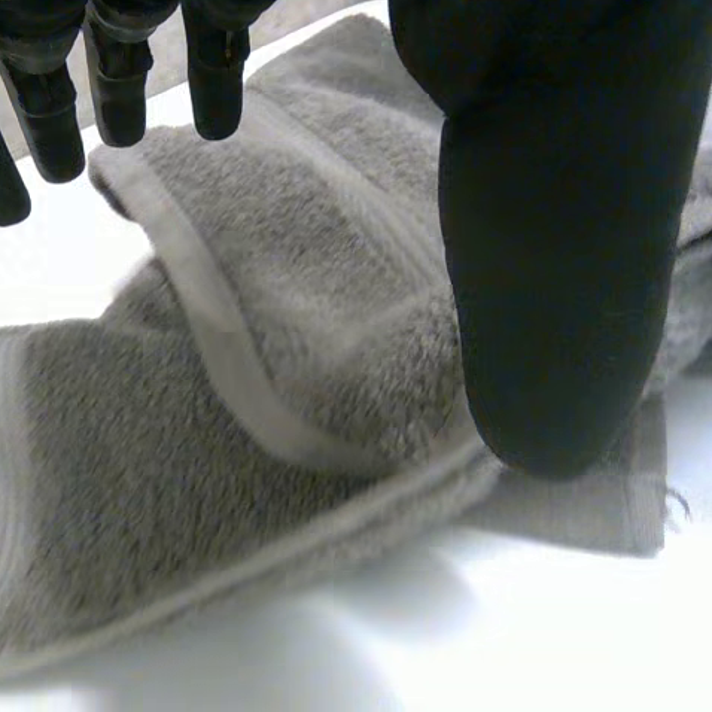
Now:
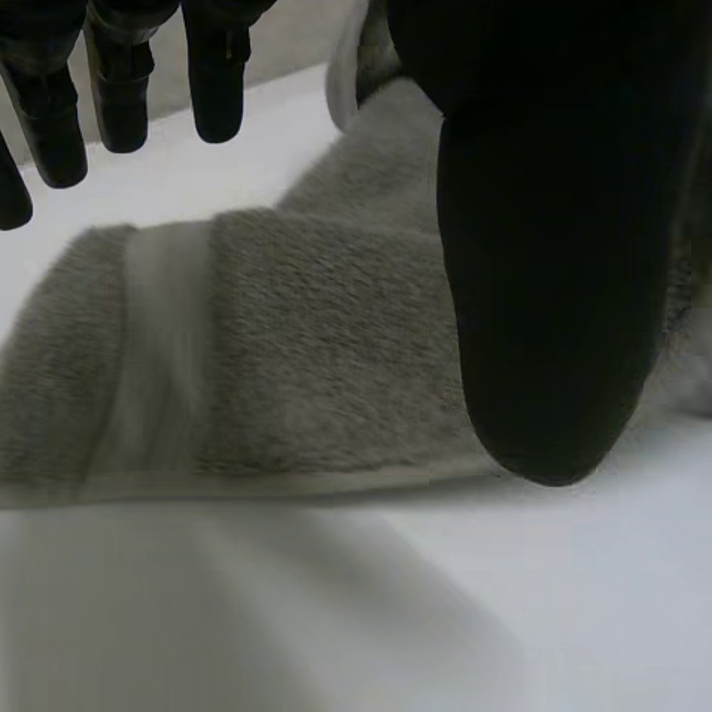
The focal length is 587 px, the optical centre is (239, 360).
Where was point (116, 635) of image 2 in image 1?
out of view
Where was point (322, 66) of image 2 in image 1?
hidden
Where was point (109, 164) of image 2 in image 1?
hidden
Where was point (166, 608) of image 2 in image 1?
out of view
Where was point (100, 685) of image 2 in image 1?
out of view
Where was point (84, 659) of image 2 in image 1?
out of view
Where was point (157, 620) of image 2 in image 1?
out of view
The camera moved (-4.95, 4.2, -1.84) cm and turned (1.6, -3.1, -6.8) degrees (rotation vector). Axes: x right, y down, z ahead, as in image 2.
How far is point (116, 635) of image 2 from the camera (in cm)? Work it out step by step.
Match in image 1: out of view, so can't triangulate
Depth by eye ~ 14.7 cm
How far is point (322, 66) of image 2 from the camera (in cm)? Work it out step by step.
Match in image 1: hidden, so can't triangulate
Depth by eye ~ 82.9 cm
